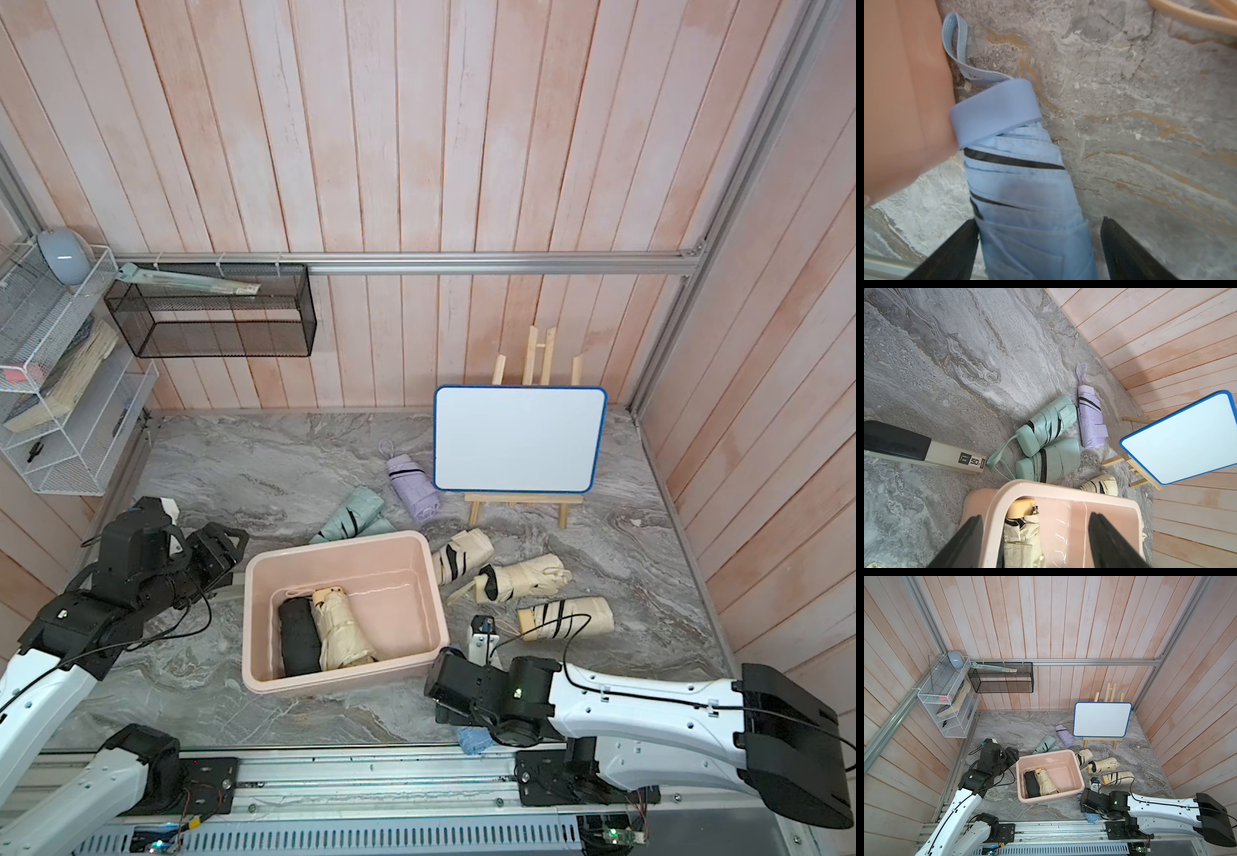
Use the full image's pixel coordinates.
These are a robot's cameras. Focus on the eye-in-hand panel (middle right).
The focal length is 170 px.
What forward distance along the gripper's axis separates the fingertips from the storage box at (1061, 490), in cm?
7.6 centimetres
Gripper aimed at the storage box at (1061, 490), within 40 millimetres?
no
